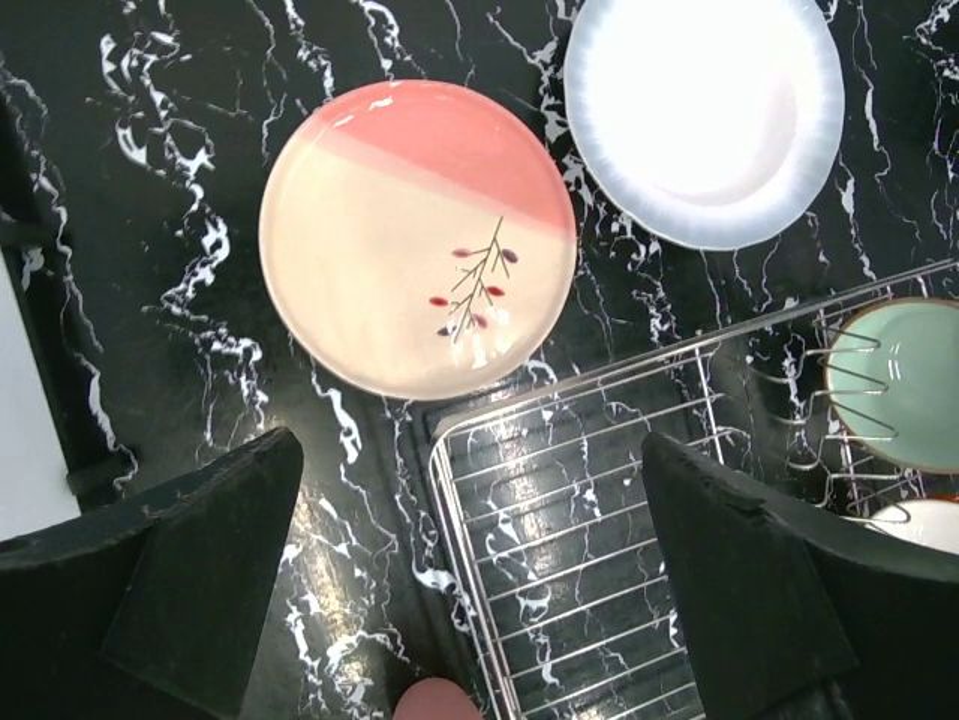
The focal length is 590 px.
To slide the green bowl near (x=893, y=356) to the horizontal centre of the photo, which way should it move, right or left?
Left.
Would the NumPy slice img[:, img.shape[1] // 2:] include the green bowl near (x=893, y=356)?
Yes.
